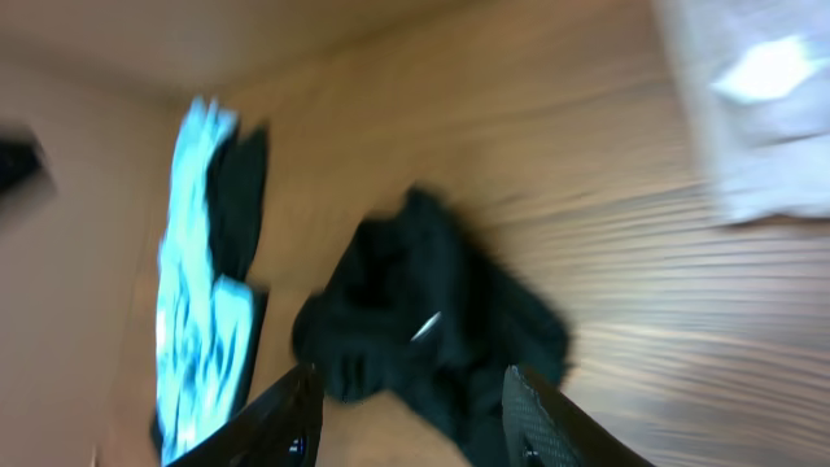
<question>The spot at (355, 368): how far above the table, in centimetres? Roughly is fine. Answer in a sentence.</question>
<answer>Relative to the table, the height of the spot at (355, 368) is 4 cm.</answer>
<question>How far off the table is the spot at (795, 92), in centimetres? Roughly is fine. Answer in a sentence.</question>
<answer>Measured up from the table, the spot at (795, 92) is at 7 cm.</answer>
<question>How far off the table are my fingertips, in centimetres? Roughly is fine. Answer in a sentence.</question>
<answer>The fingertips are 31 cm off the table.</answer>
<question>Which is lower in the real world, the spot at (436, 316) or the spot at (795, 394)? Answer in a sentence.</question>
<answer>Of the spot at (436, 316) and the spot at (795, 394), the spot at (795, 394) is lower.</answer>
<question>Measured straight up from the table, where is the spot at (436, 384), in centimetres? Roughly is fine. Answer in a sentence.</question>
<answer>Relative to the table, the height of the spot at (436, 384) is 4 cm.</answer>
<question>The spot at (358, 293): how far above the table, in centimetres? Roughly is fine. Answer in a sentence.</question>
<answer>Relative to the table, the height of the spot at (358, 293) is 5 cm.</answer>
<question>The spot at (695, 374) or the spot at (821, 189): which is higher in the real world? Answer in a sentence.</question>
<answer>Of the spot at (695, 374) and the spot at (821, 189), the spot at (821, 189) is higher.</answer>
